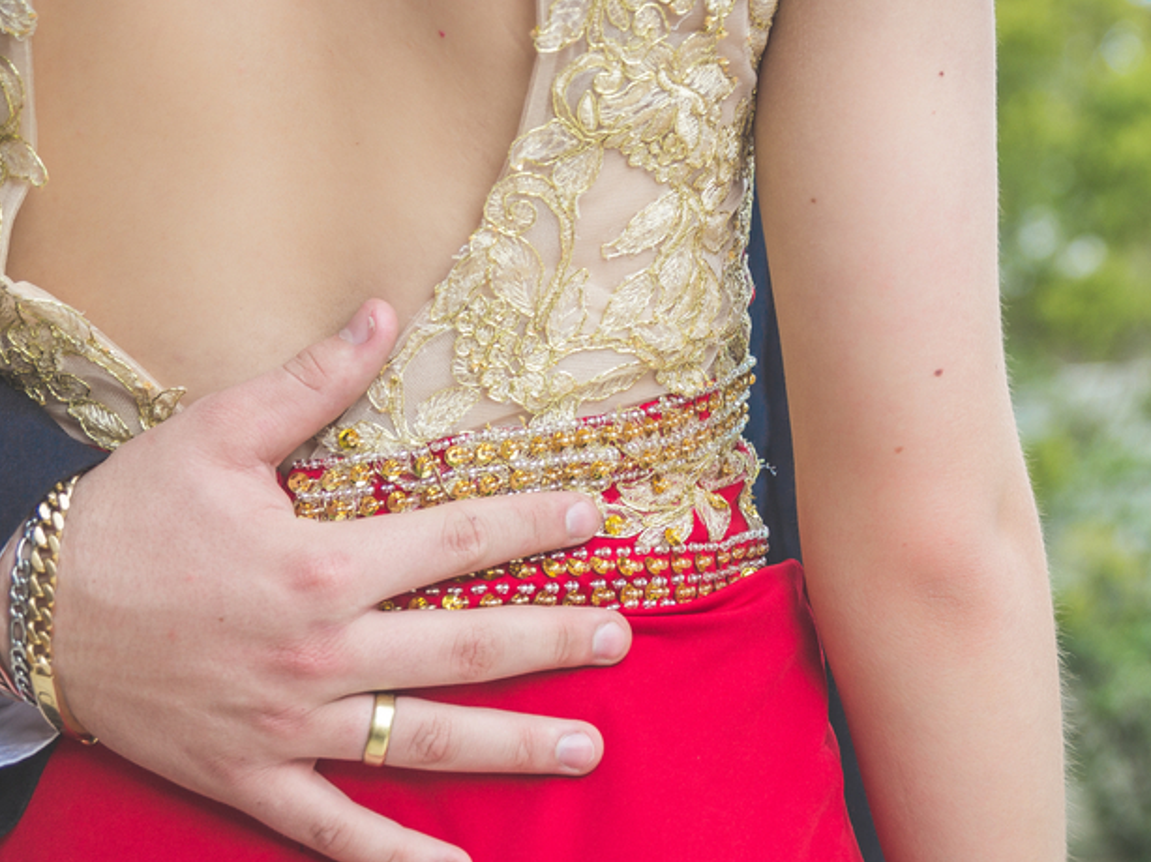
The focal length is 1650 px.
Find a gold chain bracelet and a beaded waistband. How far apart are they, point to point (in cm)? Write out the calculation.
Gold chain bracelet: at (45, 606), depth ≈ 50.6 cm
Beaded waistband: at (595, 456), depth ≈ 52.9 cm
Offset across the image ≈ 17.5 cm
Depth offset = 52.9 - 50.6 = 2.3 cm
Total distance = √(offset across the image² + depth offset²) = √(17.5² + 2.3²) = 17.7 cm
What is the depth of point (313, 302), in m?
0.52
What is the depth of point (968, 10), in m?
0.53
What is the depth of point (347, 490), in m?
0.52
